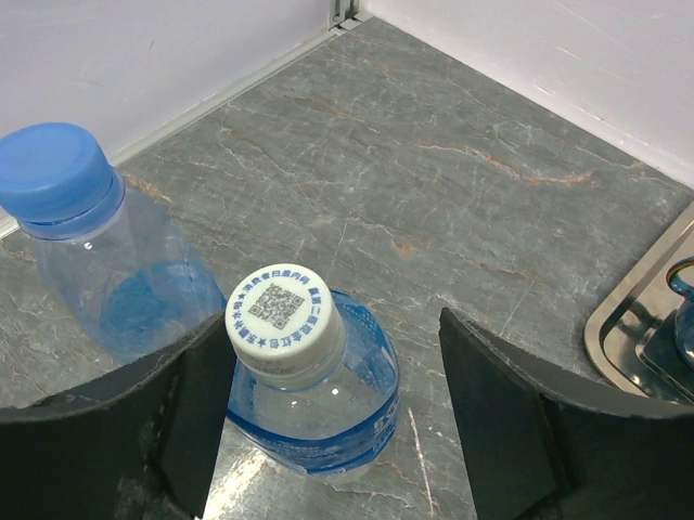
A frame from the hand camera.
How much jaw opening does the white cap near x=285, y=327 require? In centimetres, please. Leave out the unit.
3.0

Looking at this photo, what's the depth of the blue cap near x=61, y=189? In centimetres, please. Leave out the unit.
11.8

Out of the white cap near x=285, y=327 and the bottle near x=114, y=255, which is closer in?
white cap

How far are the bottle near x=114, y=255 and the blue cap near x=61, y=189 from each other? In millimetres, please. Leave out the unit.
32

